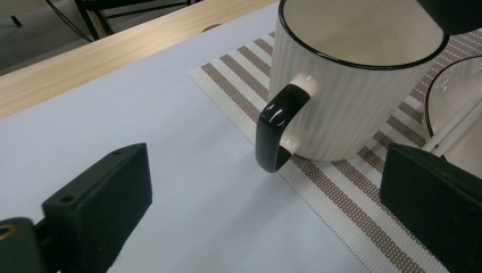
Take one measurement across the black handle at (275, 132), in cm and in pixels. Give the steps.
Real span ≈ 5.0 cm
Edge pixels: (264, 169), (291, 84)
Span in the image = sqrt((291 - 264)^2 + (169 - 84)^2) = 89 px
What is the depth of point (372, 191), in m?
0.18
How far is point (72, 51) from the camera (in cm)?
29.9
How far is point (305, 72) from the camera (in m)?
0.12
